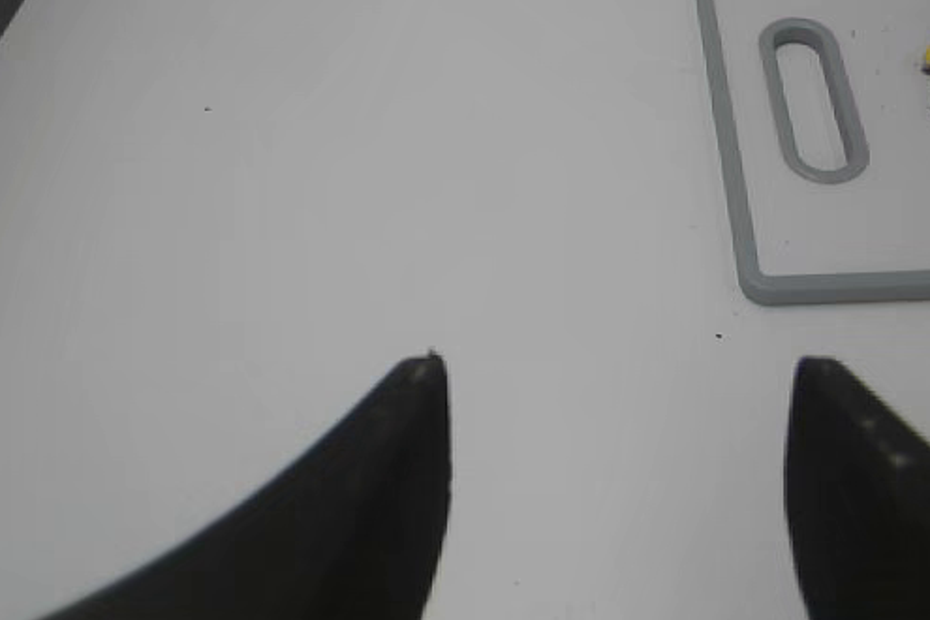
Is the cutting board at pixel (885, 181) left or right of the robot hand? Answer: right
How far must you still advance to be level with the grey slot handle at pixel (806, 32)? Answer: roughly 15.1 inches
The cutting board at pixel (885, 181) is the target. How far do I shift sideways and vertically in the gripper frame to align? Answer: 5.0 inches right and 2.9 inches down
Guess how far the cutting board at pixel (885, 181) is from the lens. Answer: roughly 16.6 inches
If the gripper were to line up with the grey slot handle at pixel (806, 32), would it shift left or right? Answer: right
